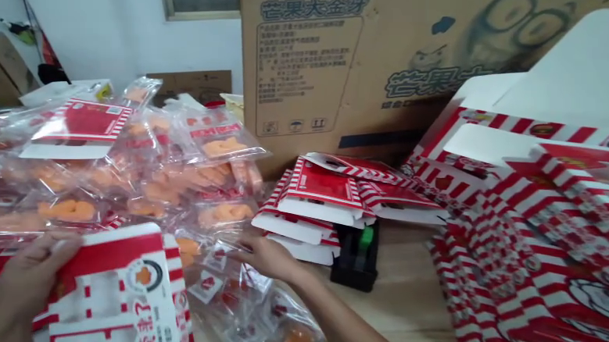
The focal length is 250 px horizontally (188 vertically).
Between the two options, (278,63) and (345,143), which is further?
(345,143)

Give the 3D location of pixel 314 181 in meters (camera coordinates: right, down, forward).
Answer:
(0.017, 0.028, 0.544)

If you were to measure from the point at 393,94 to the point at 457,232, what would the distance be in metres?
0.366

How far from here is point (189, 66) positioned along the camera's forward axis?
1.632 meters

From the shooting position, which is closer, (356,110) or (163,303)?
(163,303)

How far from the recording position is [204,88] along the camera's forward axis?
1.790 meters

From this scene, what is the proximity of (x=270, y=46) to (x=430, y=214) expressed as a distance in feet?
1.672

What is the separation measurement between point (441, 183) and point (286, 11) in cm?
52.7

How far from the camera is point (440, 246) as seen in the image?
1.857 ft

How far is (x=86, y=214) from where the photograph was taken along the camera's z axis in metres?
0.327

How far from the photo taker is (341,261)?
46.2 cm

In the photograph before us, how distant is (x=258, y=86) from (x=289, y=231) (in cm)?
37.1

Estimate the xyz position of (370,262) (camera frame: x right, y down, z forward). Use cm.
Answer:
(9.5, 19.2, 45.5)

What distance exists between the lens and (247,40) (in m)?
0.402

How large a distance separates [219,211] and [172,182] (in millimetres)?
131

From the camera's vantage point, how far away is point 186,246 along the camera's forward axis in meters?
0.390

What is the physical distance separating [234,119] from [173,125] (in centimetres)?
14.2

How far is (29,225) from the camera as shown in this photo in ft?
0.847

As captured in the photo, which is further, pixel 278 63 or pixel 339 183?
pixel 339 183

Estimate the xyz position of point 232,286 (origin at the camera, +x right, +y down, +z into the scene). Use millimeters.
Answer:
(-110, 240, 378)

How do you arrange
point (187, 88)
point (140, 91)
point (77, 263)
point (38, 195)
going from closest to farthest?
1. point (77, 263)
2. point (38, 195)
3. point (140, 91)
4. point (187, 88)

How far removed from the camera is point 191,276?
373mm

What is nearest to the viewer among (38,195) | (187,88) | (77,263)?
(77,263)
